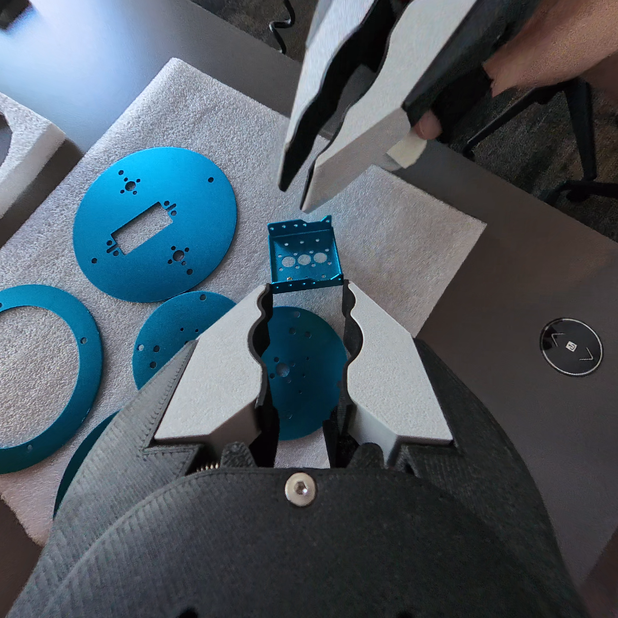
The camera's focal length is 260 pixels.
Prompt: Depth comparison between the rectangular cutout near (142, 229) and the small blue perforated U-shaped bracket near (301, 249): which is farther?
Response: rectangular cutout

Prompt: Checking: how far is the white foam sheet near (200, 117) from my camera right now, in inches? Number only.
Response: 7.9

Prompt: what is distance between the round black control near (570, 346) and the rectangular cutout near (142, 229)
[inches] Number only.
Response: 11.4

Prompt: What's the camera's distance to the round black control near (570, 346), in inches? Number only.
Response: 6.1

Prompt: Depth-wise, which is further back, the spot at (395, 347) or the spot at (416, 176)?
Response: spot at (416, 176)

